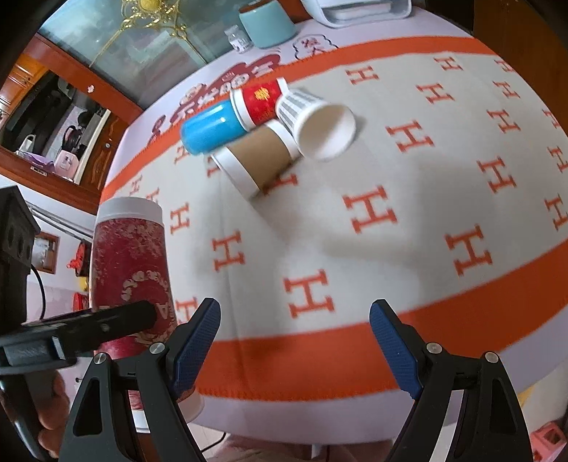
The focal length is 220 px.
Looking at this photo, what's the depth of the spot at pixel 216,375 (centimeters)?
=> 23.0 cm or so.
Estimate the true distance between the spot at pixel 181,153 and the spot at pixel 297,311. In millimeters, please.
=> Straight line: 363 mm.
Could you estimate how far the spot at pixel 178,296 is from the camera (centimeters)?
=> 28.8 cm.
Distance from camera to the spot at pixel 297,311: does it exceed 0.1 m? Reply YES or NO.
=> YES
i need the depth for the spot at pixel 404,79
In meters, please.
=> The depth is 0.249 m.
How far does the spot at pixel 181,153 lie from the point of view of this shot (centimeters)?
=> I'd estimate 38.9 cm.
